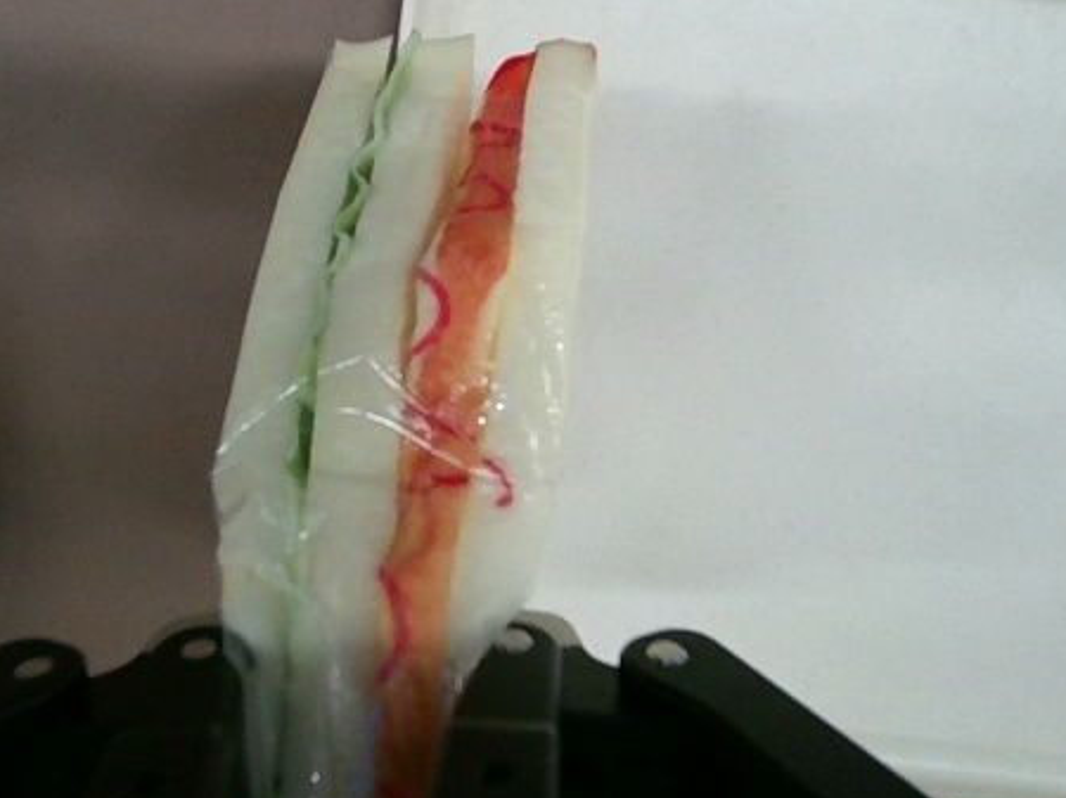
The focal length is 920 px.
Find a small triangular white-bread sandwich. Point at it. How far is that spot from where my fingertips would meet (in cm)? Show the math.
Where the fingertips would meet: pixel (426, 567), depth ≈ 16.3 cm
Small triangular white-bread sandwich: pixel (384, 462), depth ≈ 12.8 cm
Ahead = object depth - fingertip depth = 12.8 - 16.3 = -3.5 cm
Right of the fingertips ≈ -0.3 cm
Down from the fingertips ≈ -2.6 cm
Straight-line distance = sqrt(ahead^2 + right^2 + down^2) = sqrt((-3.5)^2 + (-0.3)^2 + (-2.6)^2) = 4.4 cm
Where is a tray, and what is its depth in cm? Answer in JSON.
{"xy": [906, 425], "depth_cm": 27.9}
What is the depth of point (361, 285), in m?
0.144
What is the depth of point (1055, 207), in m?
0.261
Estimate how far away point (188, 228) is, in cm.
26.9
